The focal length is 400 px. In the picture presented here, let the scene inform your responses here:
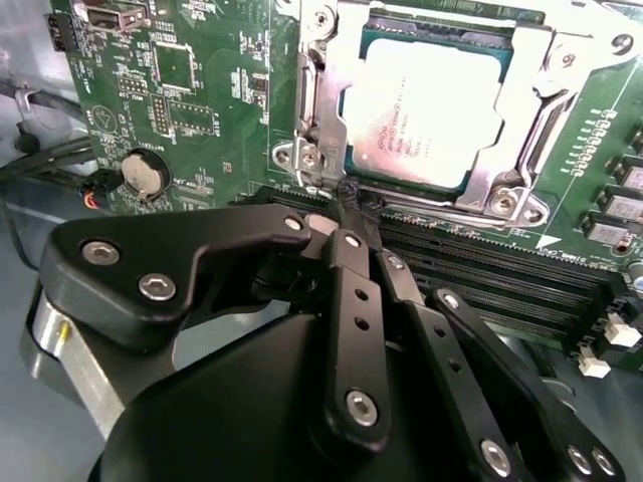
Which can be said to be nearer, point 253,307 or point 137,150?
point 253,307

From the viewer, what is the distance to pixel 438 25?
11.1 cm

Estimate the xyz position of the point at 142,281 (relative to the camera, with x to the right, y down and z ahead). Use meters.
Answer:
(-0.031, 0.008, 0.070)

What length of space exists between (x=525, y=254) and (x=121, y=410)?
0.465 feet

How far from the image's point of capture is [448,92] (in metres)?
0.118

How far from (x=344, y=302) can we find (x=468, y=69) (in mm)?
77

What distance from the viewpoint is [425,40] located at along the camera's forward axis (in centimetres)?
11.3

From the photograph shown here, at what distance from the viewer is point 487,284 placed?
6.37 inches

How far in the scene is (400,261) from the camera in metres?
0.129

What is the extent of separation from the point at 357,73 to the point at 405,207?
52 millimetres

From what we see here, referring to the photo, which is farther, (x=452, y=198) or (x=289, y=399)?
(x=452, y=198)

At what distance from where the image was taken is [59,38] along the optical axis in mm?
151

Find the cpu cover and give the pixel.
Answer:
(517, 121)

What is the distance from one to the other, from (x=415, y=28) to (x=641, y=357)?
6.30 inches

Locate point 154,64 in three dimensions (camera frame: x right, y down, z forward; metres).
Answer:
(-0.063, -0.066, 0.150)

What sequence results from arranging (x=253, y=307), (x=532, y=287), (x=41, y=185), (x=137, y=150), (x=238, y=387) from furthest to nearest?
(x=41, y=185) → (x=137, y=150) → (x=532, y=287) → (x=253, y=307) → (x=238, y=387)

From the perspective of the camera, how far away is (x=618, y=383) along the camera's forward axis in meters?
0.163

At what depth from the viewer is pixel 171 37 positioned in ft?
0.466
